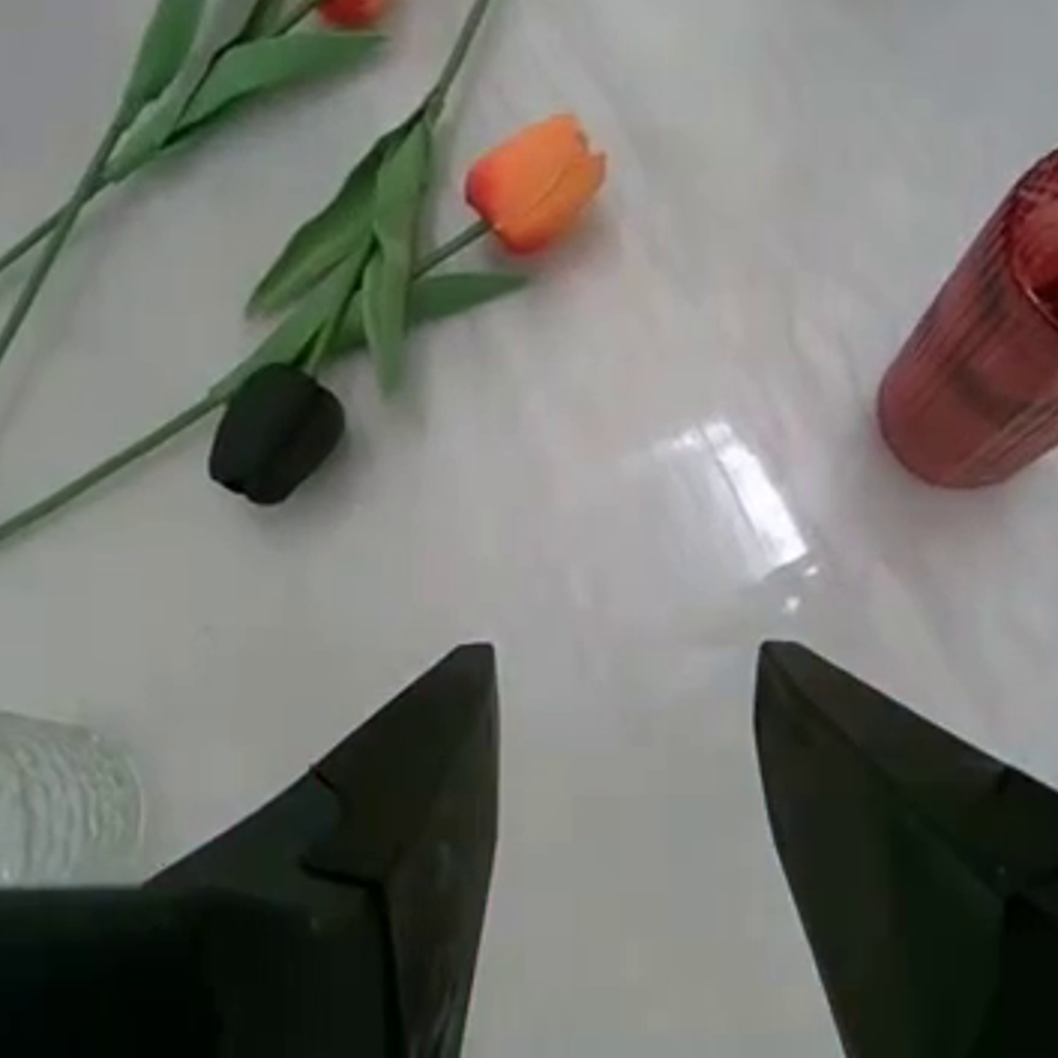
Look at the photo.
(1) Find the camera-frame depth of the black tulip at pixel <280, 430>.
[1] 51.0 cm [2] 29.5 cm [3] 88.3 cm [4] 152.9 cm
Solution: 2
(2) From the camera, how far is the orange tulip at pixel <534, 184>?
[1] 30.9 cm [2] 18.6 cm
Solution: 1
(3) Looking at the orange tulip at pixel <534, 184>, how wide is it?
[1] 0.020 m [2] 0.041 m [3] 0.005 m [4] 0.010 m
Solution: 2
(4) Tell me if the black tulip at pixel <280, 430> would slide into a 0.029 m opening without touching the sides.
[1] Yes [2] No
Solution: 2
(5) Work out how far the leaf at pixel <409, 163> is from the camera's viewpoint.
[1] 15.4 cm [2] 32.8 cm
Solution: 2
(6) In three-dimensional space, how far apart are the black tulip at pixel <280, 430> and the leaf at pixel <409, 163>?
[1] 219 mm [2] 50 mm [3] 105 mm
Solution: 3
